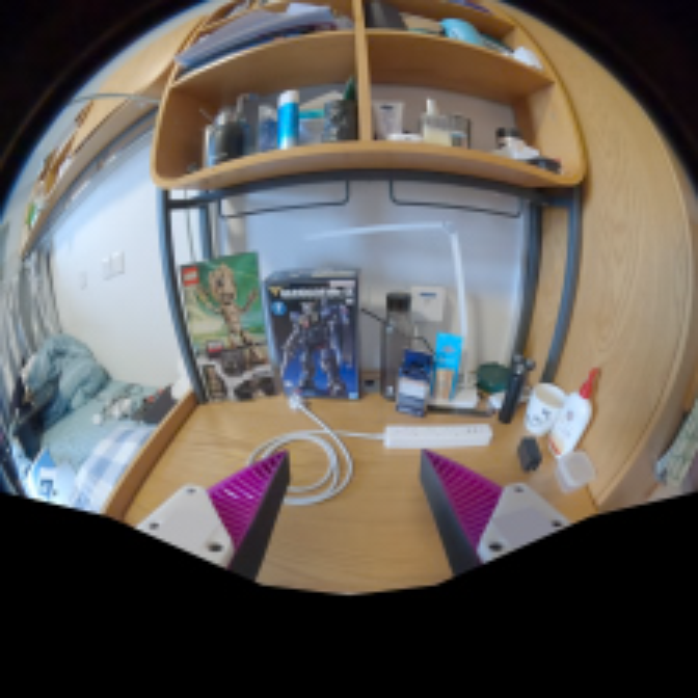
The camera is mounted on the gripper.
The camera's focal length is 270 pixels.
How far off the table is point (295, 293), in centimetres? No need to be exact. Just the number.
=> 27
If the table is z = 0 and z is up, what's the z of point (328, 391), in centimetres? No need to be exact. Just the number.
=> 3
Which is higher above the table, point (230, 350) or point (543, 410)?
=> point (230, 350)
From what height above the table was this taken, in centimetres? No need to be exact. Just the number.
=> 41
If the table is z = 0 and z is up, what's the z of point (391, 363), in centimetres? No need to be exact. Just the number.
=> 10
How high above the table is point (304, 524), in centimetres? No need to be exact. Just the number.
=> 0
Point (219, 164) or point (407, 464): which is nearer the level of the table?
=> point (407, 464)
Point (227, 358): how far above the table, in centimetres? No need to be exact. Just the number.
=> 12
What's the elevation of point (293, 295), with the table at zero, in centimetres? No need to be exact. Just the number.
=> 27
